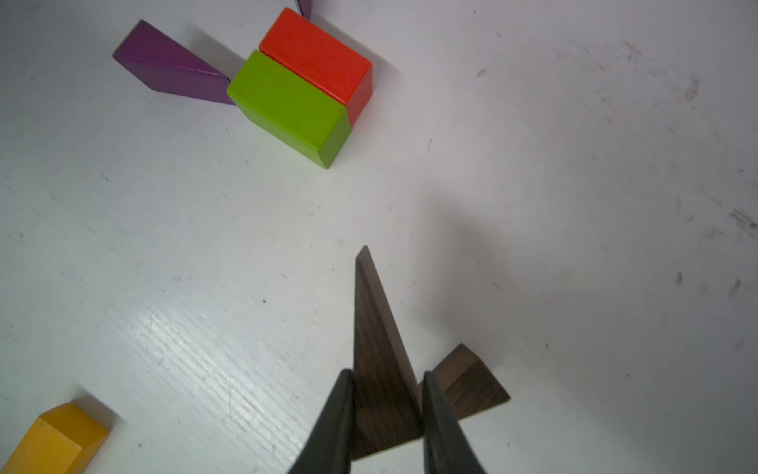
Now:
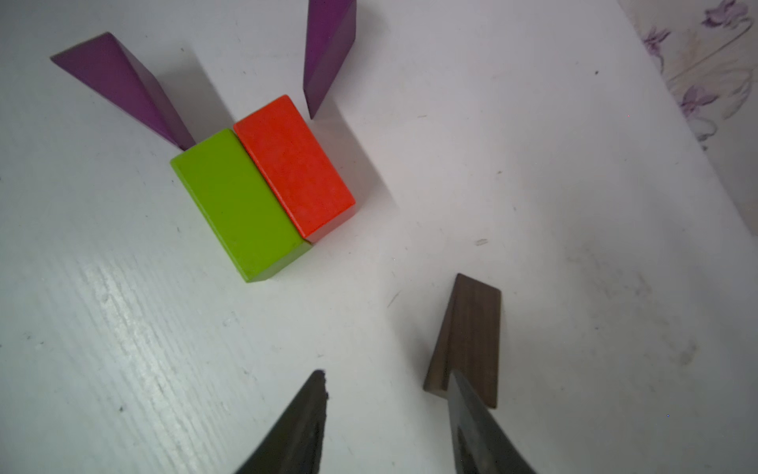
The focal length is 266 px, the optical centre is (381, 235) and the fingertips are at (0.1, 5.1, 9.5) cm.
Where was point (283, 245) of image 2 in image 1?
[332, 115]
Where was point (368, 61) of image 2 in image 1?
out of view
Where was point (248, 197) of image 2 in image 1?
[292, 91]
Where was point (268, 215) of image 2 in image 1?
[312, 98]
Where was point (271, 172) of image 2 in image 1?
[300, 66]
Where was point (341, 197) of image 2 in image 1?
[360, 63]
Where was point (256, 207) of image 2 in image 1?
[301, 96]
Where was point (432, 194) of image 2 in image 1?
[427, 52]
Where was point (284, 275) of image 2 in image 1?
[340, 161]
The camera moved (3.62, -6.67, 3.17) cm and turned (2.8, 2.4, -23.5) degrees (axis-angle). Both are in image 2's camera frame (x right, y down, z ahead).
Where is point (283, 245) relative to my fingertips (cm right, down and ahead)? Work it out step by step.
Match in image 1: (332, 115)
Lens distortion: small
Corrected for the turn = (332, 115) rotated by (-2.8, -2.4, 23.5) degrees = (371, 118)
Disparity in y = 118 − 245 = -127 px
Pixels from centre = 118 − 235 = -117 px
Depth = (focal length × move down − pixels from centre × move ahead) ÷ disparity = (266 × (-6.67) − (-117) × 3.17) ÷ (-127) = (-1774.22 − (-370.89)) ÷ (-127) = -1403.33 ÷ (-127) = 11.0 cm
Right of the camera = (x − centre x) × depth ÷ focal length = (283 − 381) × 11.0 ÷ 266 = -4.1 cm
Down from the camera = (y − centre y) × depth ÷ focal length = (245 − 235) × 11.0 ÷ 266 = 0.4 cm
From the fingertips = (right, down, depth) − fingertips = (-4.1, 0.4, 11.0) − (0.1, 5.1, 9.5) = (-4.2, -4.7, 1.5) cm
Would closing now pinch that exact spot? no
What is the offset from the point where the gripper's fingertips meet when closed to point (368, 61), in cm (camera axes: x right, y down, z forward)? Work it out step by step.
Match in image 1: out of view, so can't triangulate
Estimated depth ≈ 16.7 cm
Right of the camera ≈ -0.9 cm
Down from the camera ≈ -10.2 cm
From the fingertips = (right, down, depth) − fingertips = (-0.9, -10.2, 16.7) − (0.1, 5.1, 9.5) = (-1.0, -15.3, 7.2) cm
Would closing now pinch that exact spot? no
